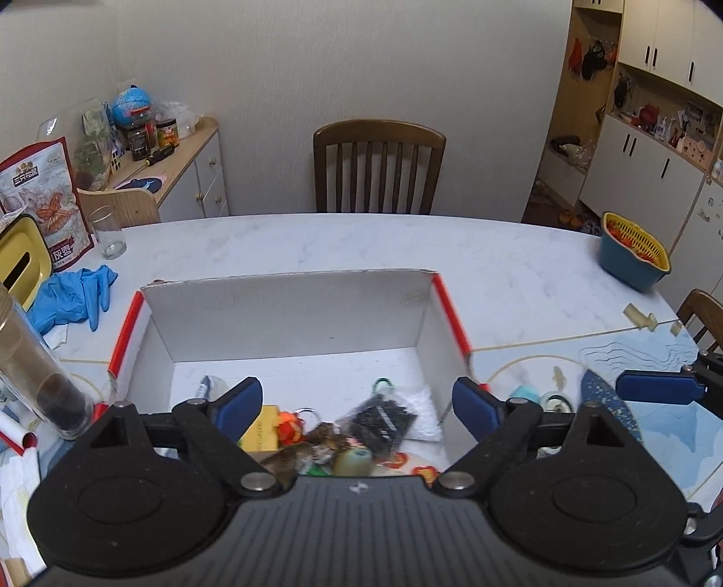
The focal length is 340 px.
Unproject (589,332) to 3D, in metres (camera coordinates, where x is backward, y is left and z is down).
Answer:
(-0.411, -0.339, 0.046)

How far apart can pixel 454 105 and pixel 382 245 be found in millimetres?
866

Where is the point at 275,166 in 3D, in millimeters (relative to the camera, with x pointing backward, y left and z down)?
(-1126, 296, -484)

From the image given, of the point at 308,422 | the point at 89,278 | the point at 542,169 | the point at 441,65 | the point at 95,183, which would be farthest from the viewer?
the point at 542,169

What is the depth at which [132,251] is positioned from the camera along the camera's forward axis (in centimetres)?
48.3

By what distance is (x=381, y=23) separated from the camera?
0.812 meters

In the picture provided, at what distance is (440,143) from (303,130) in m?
0.467

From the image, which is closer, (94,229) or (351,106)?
(94,229)

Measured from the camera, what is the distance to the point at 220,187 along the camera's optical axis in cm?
105.4

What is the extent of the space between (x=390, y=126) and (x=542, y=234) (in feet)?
2.181

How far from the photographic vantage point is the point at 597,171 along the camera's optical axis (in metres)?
1.990

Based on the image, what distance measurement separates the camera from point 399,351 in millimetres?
369

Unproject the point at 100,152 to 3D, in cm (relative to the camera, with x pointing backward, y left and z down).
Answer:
(-59.9, 64.0, -37.0)

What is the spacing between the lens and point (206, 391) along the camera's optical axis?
247 millimetres

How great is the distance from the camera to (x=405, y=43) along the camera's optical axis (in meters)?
0.868

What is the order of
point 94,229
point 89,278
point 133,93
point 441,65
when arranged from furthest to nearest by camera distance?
point 441,65 > point 133,93 > point 94,229 > point 89,278

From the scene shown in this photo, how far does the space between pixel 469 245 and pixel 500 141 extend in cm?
90.0

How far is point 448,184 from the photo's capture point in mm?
1267

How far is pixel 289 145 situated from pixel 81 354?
38.53 inches

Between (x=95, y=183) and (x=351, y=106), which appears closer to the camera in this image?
(x=95, y=183)

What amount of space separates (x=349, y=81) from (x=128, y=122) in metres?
0.724

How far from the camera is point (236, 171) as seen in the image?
1.109 metres

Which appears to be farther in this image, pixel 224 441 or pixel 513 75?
pixel 513 75
